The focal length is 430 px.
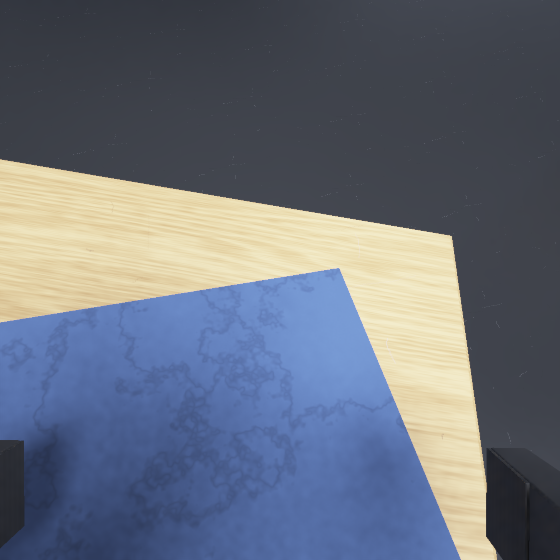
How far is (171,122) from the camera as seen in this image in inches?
49.99

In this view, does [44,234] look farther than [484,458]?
No

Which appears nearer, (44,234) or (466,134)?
(44,234)

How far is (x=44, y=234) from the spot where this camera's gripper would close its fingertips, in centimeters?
14.4

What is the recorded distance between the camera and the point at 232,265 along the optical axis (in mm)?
186

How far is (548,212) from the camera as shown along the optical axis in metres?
1.225

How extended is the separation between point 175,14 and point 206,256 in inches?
70.93

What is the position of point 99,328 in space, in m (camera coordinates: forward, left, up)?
(0.159, 0.067, -0.018)

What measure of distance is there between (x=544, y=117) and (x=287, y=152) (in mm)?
966

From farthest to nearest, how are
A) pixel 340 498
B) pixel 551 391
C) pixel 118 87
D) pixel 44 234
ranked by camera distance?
pixel 118 87 → pixel 551 391 → pixel 44 234 → pixel 340 498

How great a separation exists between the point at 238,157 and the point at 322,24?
894mm

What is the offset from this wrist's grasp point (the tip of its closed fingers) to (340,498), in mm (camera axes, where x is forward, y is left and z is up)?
(37, -26, -21)

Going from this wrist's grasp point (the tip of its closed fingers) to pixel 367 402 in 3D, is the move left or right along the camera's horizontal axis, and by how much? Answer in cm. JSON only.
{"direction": "right", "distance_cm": 3.8}

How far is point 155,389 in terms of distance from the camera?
149 millimetres

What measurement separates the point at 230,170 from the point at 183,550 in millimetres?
1128

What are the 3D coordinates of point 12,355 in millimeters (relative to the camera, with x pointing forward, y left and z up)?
(150, 94, -26)

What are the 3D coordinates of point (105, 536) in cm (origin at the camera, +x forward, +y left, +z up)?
(12.3, 5.0, -7.4)

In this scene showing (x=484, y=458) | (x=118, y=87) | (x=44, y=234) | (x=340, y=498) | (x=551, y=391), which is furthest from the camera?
(x=118, y=87)

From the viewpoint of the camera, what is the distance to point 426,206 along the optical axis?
1.184m

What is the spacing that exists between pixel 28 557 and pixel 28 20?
188.2 centimetres

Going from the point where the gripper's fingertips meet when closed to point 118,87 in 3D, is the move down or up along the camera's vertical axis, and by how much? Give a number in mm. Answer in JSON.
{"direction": "up", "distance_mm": 649}

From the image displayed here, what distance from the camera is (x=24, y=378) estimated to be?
0.146m

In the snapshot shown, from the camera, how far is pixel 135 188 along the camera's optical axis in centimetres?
20.5

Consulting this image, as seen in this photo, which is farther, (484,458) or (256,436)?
(484,458)

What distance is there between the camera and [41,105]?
1.249m

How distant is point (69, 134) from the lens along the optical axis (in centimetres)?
119.2

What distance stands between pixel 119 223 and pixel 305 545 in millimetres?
146
